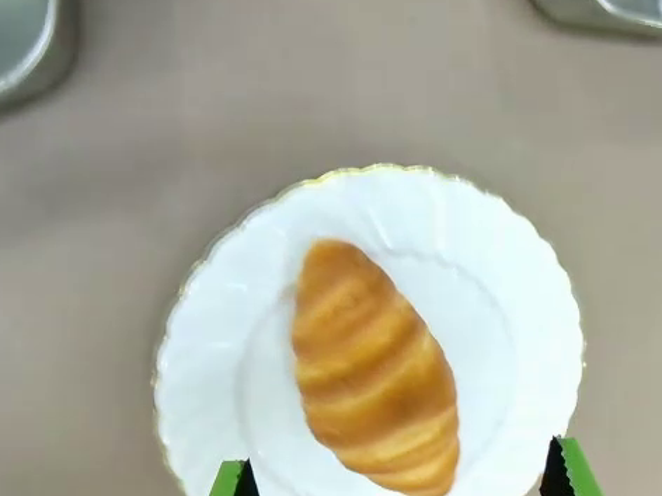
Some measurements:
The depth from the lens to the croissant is 0.21 metres.
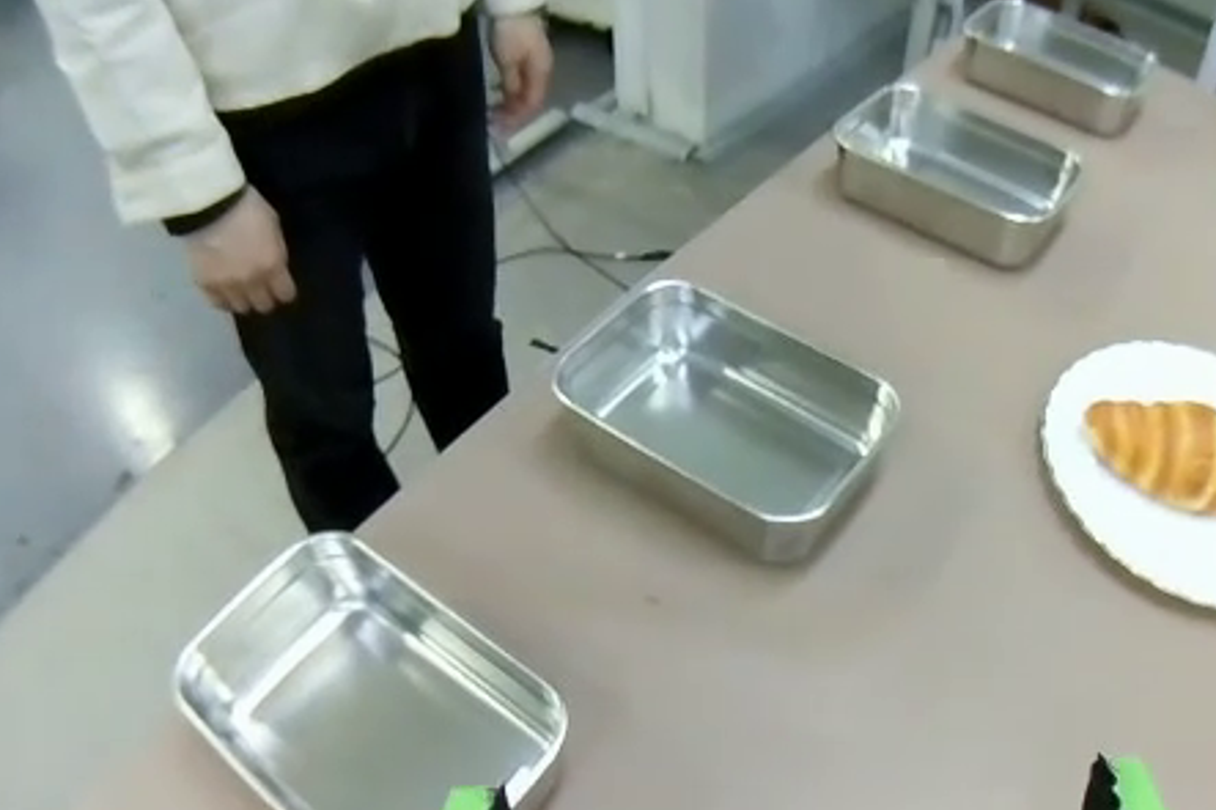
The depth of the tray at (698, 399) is 0.63 metres.
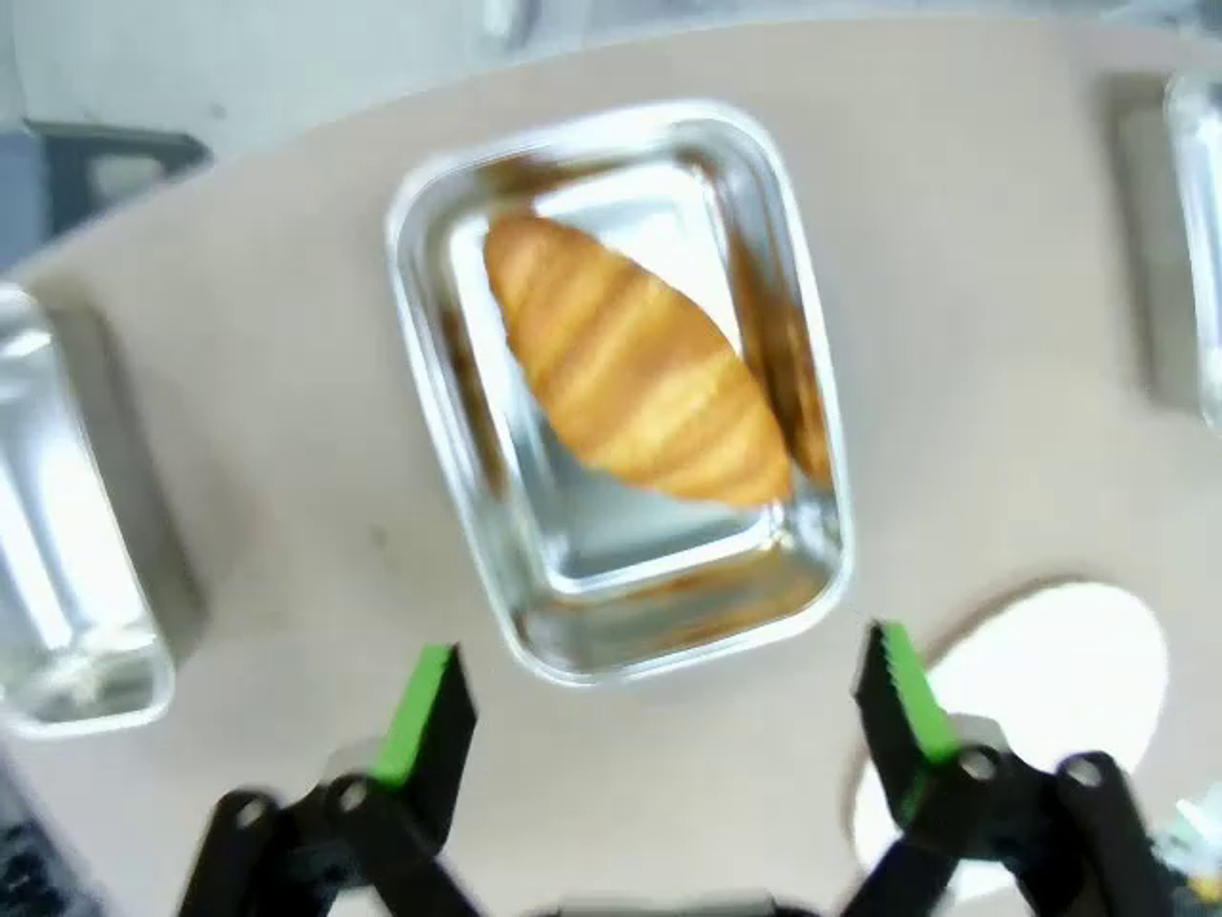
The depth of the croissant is 0.23 metres.
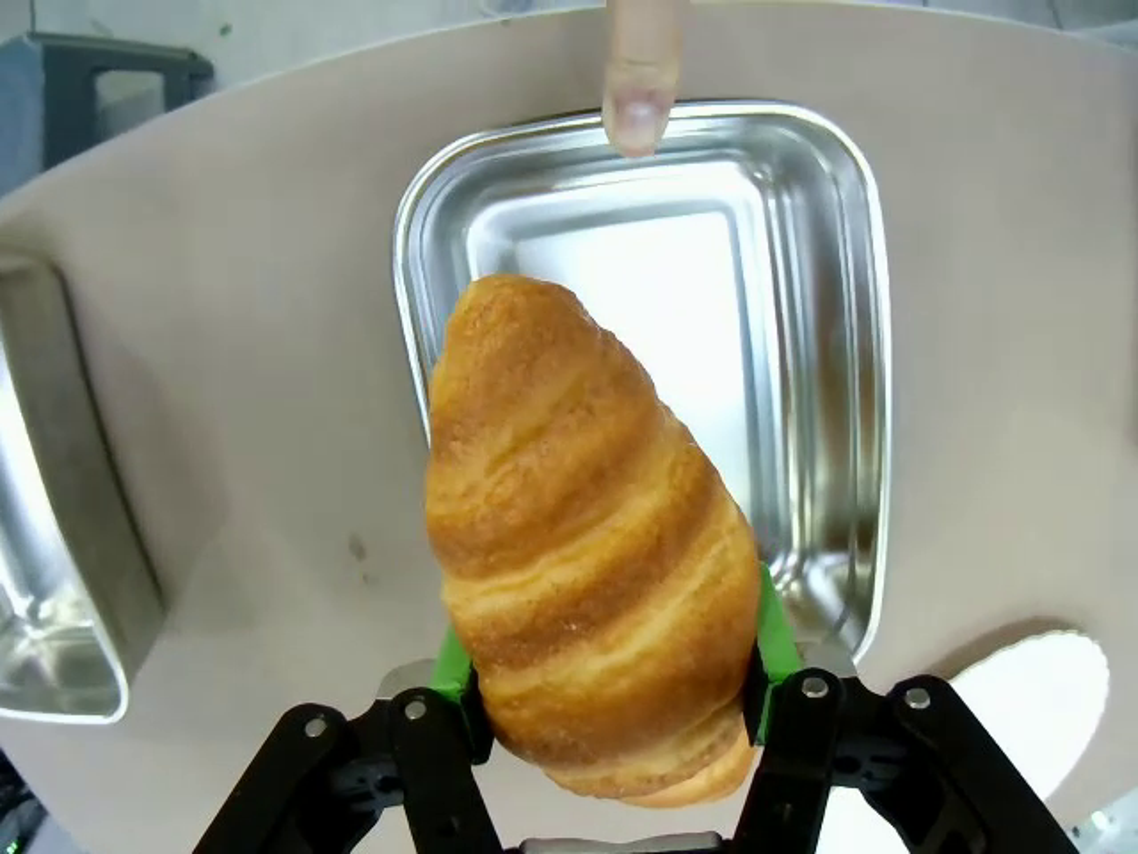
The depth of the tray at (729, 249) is 0.20 metres.
